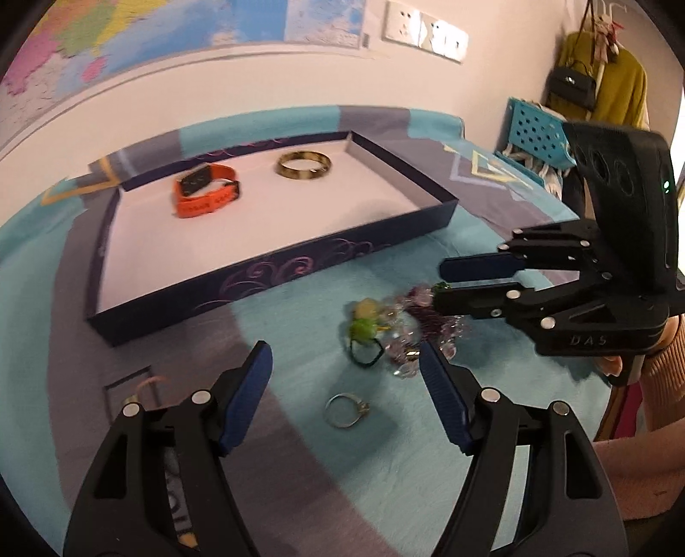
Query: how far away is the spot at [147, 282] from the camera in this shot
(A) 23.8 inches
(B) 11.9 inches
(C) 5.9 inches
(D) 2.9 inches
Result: C
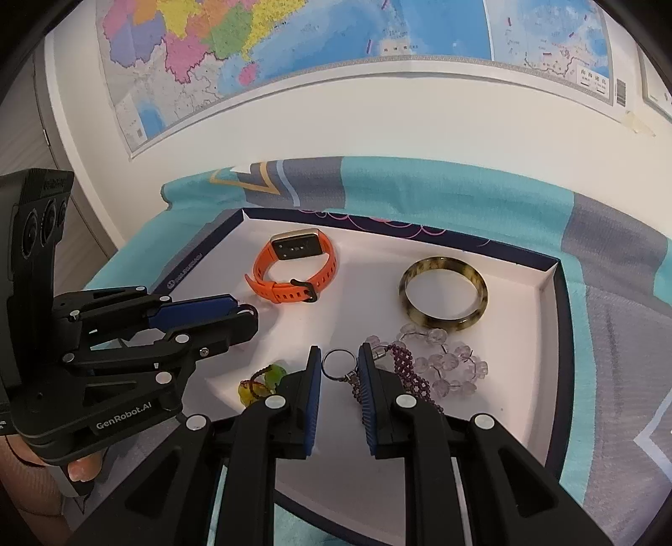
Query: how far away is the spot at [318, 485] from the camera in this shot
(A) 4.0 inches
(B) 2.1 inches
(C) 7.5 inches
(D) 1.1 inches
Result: A
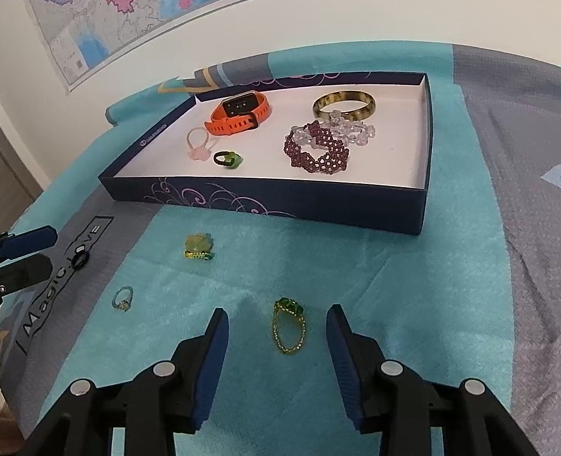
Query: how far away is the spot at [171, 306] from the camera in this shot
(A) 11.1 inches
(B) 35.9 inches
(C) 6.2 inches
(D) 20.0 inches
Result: C
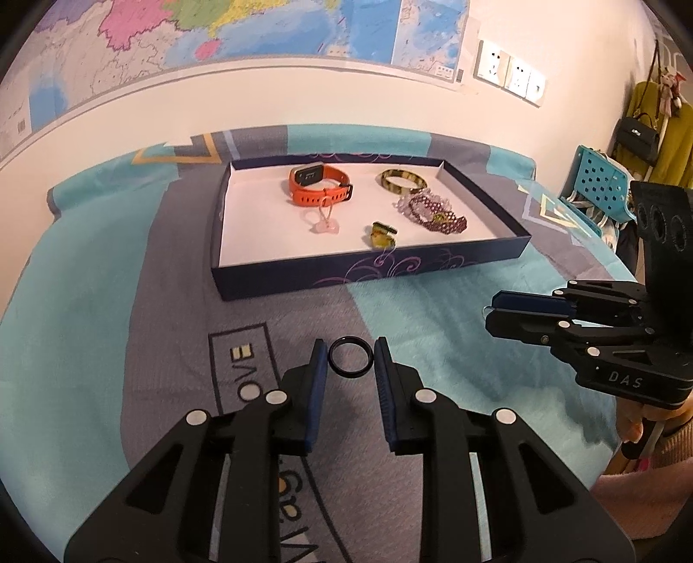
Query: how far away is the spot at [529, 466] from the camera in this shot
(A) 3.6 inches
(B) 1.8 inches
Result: B
